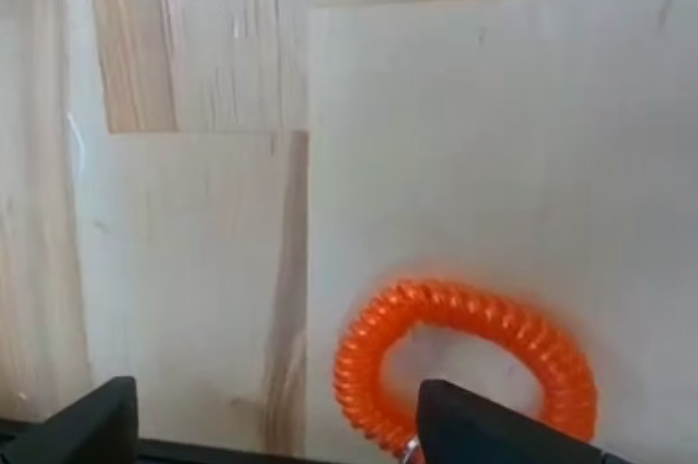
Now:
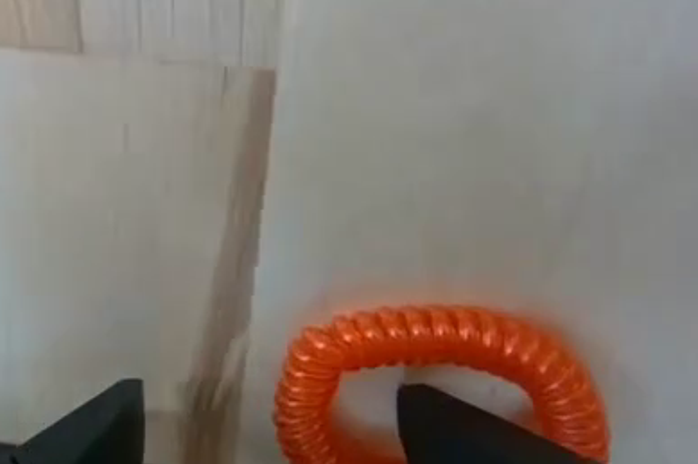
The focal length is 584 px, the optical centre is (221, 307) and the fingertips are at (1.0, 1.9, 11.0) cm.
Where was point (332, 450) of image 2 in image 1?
[385, 414]
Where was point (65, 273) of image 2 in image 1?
[166, 292]
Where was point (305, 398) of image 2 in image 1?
[357, 367]
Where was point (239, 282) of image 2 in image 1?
[296, 290]
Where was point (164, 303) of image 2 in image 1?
[240, 312]
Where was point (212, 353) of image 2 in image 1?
[279, 350]
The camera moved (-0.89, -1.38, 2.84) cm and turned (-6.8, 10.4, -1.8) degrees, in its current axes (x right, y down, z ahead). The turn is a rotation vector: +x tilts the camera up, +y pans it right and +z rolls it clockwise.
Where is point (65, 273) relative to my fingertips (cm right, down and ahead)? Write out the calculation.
Same point in image 1: (166, 292)
Lens distortion: small
With the camera's turn undone = (166, 292) rotated by (6.8, -10.4, 1.8) degrees = (56, 217)
Shift in y = 217 - 273 = -56 px
Pixels from centre = 217 - 307 = -90 px
Depth = (focal length × move down - pixels from centre × move ahead) / shift = (584 × (-1.38) - (-90) × 2.84) / (-56) = (-805.92 - (-255.6)) / (-56) = -550.32 / (-56) = 9.8 cm
Right of the camera = (x - centre x) × depth / focal length = (65 - 221) × 9.8 / 584 = -2.6 cm
Down from the camera = (y - centre y) × depth / focal length = (273 - 307) × 9.8 / 584 = -0.6 cm
Offset = (right, down, depth) - fingertips = (-2.6, -0.6, 9.8) - (1.0, 1.9, 11.0) = (-3.6, -2.5, -1.2) cm
Between the fingers? no
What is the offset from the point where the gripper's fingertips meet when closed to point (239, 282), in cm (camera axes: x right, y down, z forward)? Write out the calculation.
Same point in image 1: (296, 290)
Lens distortion: small
With the camera's turn undone = (296, 290) rotated by (6.8, -10.4, 1.8) degrees = (191, 221)
Shift in y = 221 - 282 = -61 px
Pixels from centre = 221 - 307 = -86 px
Depth = (focal length × move down - pixels from centre × move ahead) / shift = (584 × (-1.38) - (-86) × 2.84) / (-61) = (-805.92 - (-244.24)) / (-61) = -561.68 / (-61) = 9.2 cm
Right of the camera = (x - centre x) × depth / focal length = (239 - 221) × 9.2 / 584 = 0.3 cm
Down from the camera = (y - centre y) × depth / focal length = (282 - 307) × 9.2 / 584 = -0.4 cm
Offset = (right, down, depth) - fingertips = (0.3, -0.4, 9.2) - (1.0, 1.9, 11.0) = (-0.7, -2.3, -1.8) cm
Between the fingers? no
